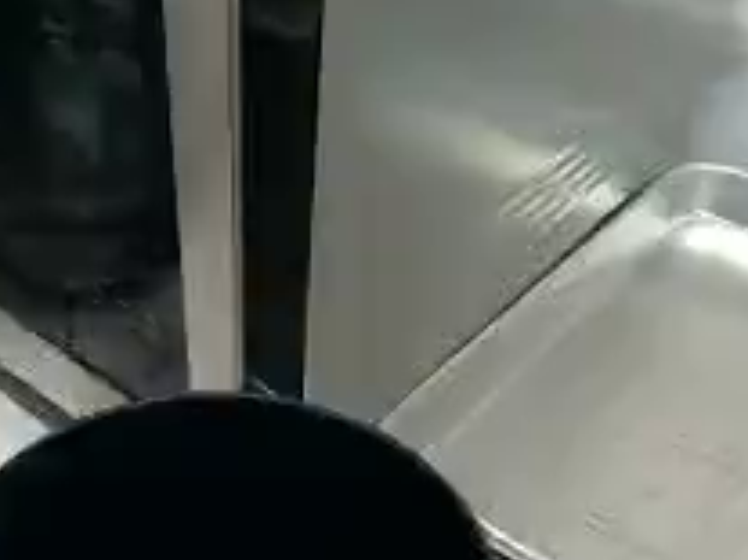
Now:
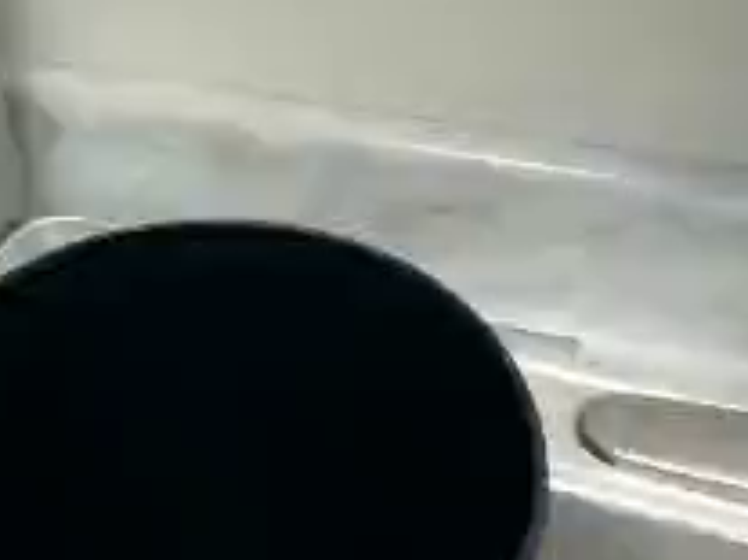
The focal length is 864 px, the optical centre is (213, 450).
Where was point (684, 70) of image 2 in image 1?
out of view
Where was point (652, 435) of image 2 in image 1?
out of view
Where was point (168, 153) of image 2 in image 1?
out of view
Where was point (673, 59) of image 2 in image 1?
out of view
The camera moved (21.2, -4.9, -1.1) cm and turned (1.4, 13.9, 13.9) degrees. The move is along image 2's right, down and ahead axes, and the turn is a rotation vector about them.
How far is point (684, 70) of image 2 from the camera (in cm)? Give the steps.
In image 1: out of view, so can't triangulate
Depth by eye ≈ 40.9 cm
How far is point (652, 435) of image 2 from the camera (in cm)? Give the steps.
In image 1: out of view, so can't triangulate
Depth by eye ≈ 42.2 cm
